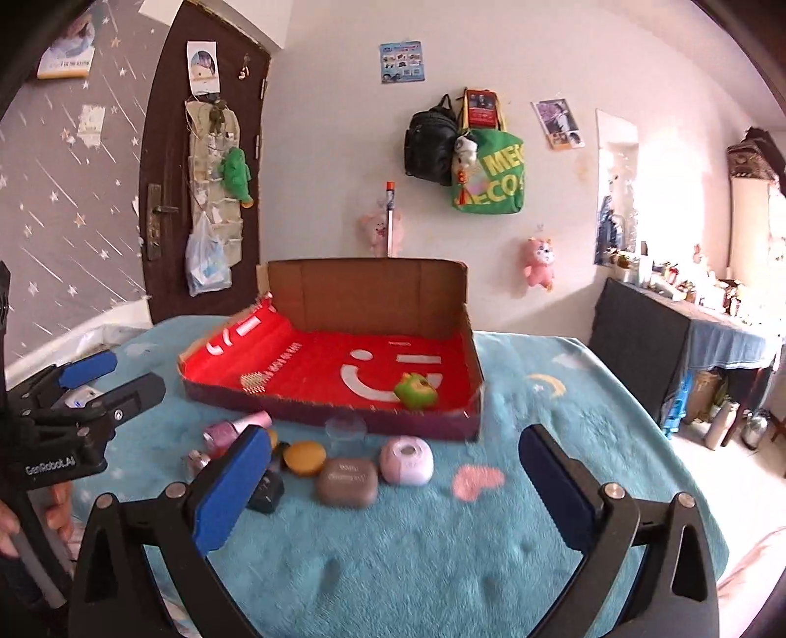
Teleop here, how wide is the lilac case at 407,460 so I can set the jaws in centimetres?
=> 4.7
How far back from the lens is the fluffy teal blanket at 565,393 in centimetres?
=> 35.8
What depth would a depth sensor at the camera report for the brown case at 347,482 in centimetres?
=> 21.6
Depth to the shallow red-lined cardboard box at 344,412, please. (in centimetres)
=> 27.5
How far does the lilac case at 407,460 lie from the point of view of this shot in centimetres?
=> 23.3
